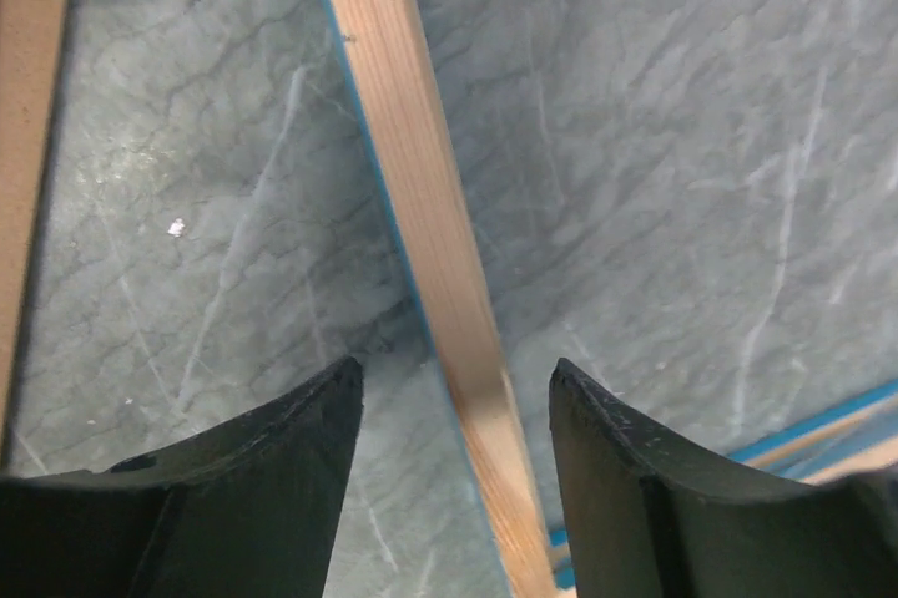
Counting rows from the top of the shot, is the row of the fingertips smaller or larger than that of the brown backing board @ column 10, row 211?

The row number is larger for the fingertips.

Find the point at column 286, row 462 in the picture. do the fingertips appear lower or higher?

The fingertips are higher in the picture.

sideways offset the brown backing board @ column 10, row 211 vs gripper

91 millimeters to the left, roughly.

